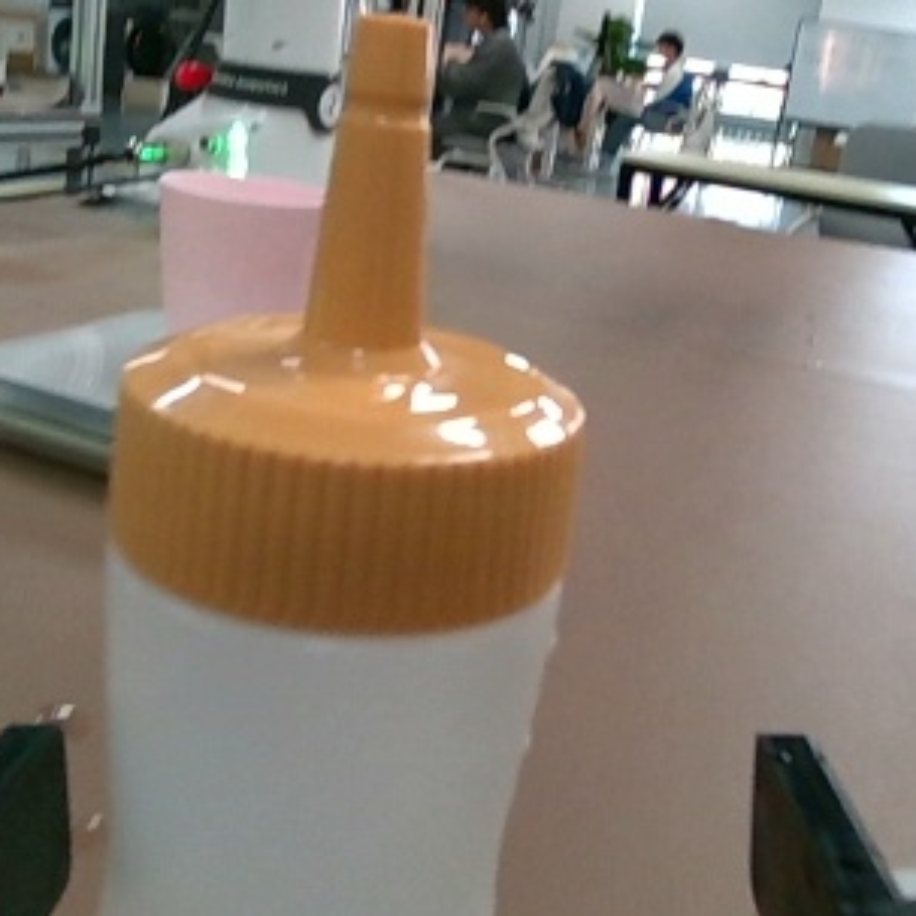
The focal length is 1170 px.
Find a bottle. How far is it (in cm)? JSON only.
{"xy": [346, 476], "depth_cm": 10.9}
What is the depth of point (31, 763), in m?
0.138
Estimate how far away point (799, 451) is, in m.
0.658
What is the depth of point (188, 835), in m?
0.121
